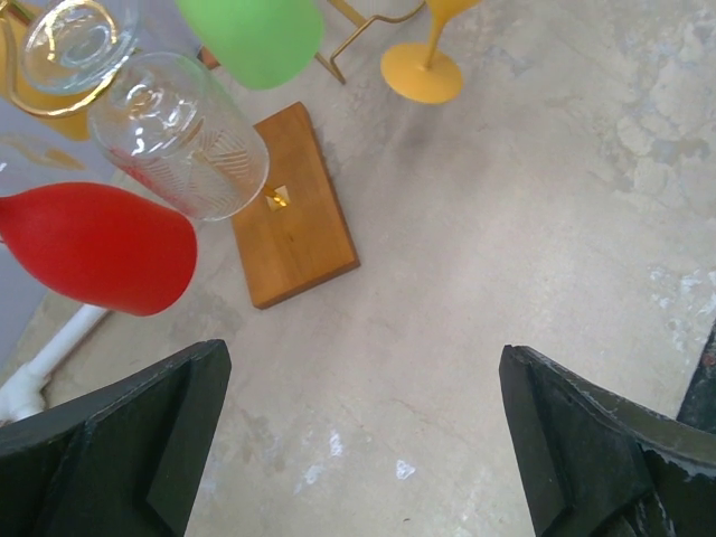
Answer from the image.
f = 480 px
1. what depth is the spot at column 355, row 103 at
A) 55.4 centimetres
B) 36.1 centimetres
A)
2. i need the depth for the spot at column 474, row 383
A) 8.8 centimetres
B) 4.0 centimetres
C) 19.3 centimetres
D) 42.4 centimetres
D)
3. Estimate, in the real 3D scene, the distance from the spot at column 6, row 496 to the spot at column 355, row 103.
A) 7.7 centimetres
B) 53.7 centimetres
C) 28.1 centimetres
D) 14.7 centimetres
B)
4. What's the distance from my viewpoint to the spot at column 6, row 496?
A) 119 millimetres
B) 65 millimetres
B)
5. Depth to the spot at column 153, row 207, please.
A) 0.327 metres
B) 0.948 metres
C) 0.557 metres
A)
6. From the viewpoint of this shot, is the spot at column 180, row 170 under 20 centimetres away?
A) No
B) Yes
A)
